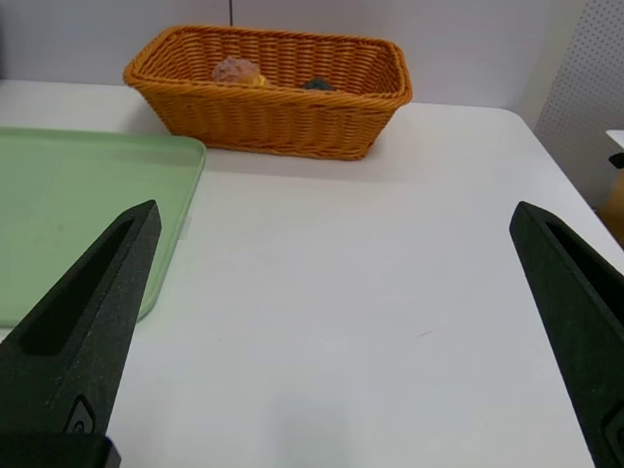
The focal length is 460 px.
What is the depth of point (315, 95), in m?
0.44
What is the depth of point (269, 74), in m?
0.60
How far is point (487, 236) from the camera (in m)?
0.42
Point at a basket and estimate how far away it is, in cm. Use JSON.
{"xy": [279, 118], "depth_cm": 46.9}
